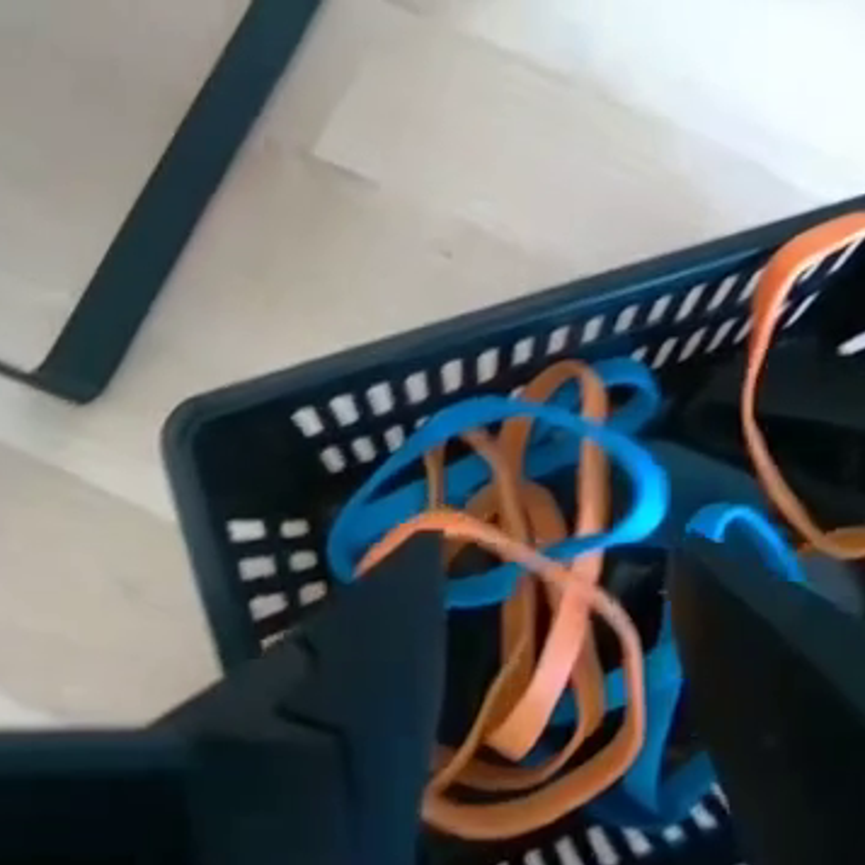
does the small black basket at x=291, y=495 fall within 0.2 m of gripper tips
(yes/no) Yes.
